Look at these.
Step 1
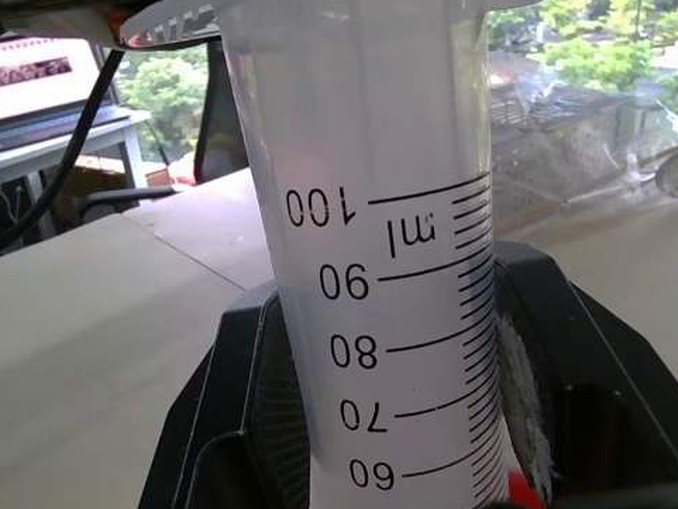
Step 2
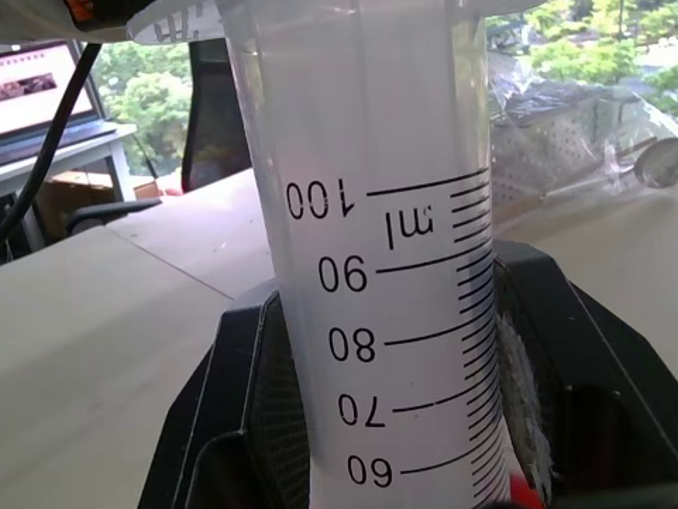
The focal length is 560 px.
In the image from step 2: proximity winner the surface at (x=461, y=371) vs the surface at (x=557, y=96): surface at (x=461, y=371)
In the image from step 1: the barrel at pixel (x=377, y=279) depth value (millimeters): 73
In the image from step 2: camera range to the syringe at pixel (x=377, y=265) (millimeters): 75
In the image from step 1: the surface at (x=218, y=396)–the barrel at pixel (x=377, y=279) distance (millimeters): 25
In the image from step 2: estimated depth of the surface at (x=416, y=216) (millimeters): 74
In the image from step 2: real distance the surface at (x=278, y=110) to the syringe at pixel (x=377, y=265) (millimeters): 25
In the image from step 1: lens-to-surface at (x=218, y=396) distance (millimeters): 66
